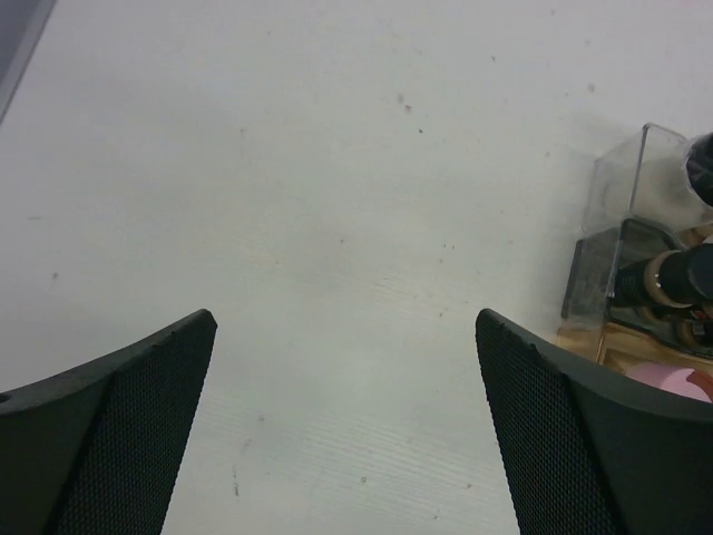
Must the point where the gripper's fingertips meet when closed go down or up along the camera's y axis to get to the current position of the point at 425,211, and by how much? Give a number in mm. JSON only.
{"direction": "up", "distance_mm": 76}

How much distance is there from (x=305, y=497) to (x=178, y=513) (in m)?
0.093

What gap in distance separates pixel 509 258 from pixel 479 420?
139 mm

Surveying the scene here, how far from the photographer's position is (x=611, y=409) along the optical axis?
0.070m

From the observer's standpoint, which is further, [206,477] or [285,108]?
[285,108]

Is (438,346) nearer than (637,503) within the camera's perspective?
No

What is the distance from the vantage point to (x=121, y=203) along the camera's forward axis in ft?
1.122

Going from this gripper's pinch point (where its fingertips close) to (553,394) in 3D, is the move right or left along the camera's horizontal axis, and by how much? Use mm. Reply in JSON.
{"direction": "right", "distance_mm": 48}

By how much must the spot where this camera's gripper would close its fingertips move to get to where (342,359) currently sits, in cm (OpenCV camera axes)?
(-0.8, 4.6, 19.9)

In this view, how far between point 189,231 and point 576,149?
34.8 centimetres

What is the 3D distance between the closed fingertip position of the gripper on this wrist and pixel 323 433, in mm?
216

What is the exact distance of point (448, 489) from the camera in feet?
1.127

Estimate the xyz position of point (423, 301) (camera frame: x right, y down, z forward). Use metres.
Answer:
(0.050, 0.025, 0.361)

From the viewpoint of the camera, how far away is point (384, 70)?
0.384 metres

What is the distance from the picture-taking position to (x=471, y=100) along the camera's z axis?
1.282 feet

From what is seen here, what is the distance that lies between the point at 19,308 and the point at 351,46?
13.47 inches

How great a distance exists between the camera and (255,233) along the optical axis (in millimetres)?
352

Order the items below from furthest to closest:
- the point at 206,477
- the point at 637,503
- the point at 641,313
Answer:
the point at 641,313 > the point at 206,477 > the point at 637,503

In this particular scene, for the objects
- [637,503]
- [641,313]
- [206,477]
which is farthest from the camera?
[641,313]

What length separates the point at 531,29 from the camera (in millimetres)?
408

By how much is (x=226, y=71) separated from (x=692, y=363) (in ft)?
1.481

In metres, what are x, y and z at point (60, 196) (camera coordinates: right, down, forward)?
(-0.238, -0.058, 0.337)

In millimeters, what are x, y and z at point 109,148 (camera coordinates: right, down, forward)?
(-205, -99, 347)

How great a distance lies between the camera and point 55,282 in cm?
32.8

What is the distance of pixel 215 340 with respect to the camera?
337 mm

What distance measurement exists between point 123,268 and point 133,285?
0.053ft

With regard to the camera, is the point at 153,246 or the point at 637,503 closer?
the point at 637,503
